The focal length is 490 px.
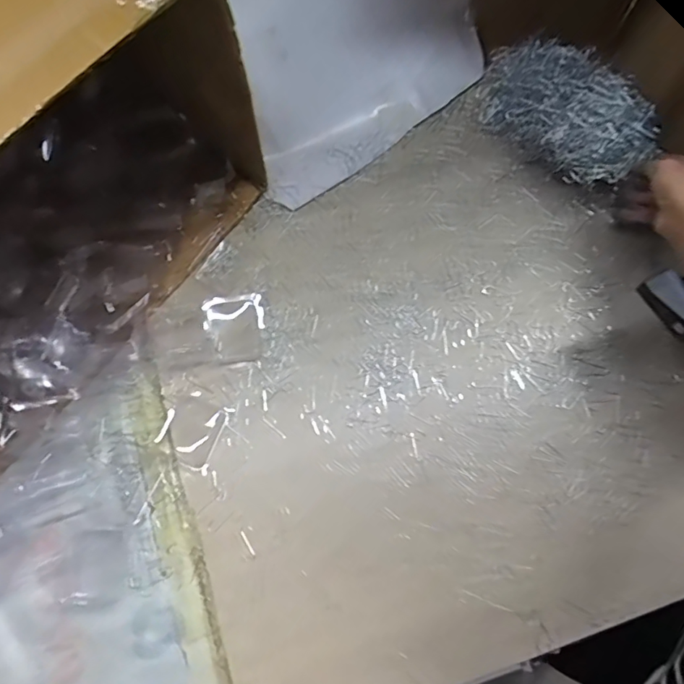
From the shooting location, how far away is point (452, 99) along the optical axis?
76.6 centimetres

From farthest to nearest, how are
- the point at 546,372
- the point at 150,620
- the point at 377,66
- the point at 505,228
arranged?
the point at 377,66
the point at 505,228
the point at 546,372
the point at 150,620

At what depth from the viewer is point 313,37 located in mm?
760

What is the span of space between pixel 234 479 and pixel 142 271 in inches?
11.30

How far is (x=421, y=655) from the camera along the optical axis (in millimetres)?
525

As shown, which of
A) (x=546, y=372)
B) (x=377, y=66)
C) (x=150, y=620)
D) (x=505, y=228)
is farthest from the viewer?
(x=377, y=66)

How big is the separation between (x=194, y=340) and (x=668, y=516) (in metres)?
0.590

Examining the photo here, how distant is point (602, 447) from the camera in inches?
22.82

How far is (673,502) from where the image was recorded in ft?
1.806

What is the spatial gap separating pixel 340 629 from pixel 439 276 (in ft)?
1.432

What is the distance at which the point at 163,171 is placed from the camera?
0.595 metres

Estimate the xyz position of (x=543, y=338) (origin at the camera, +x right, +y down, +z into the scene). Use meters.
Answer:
(0.256, -0.004, 0.628)

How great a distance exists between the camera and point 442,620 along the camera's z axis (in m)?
0.533

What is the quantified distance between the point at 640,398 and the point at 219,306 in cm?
53.5

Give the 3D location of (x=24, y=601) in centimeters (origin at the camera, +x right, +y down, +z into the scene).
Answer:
(-34.7, 28.4, 53.9)

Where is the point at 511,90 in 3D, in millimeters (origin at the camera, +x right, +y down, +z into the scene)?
(239, -354, 697)

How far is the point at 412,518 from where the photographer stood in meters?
0.565

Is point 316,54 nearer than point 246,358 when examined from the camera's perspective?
No

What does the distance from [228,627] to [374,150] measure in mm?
644

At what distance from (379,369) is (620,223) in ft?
1.270

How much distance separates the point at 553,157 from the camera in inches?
26.38

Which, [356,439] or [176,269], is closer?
[356,439]
